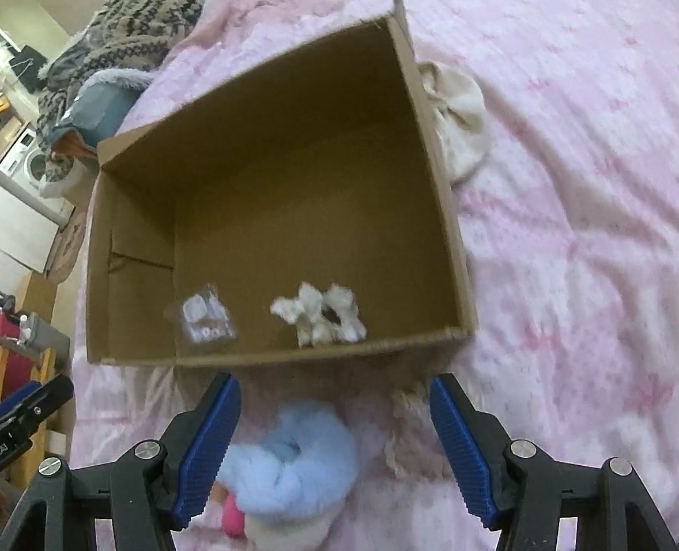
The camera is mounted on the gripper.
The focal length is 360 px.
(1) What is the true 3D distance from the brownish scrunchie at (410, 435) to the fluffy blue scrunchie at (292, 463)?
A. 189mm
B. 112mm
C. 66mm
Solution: C. 66mm
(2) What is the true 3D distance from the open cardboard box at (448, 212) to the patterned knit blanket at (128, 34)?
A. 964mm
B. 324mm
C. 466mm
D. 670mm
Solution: A. 964mm
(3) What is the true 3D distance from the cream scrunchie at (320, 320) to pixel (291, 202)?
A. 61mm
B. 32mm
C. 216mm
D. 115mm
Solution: D. 115mm
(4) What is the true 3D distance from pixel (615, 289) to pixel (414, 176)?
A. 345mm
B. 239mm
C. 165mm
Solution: C. 165mm
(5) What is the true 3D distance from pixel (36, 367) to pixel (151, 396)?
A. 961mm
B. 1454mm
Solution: B. 1454mm
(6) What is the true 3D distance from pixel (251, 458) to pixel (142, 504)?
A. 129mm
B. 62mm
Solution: A. 129mm
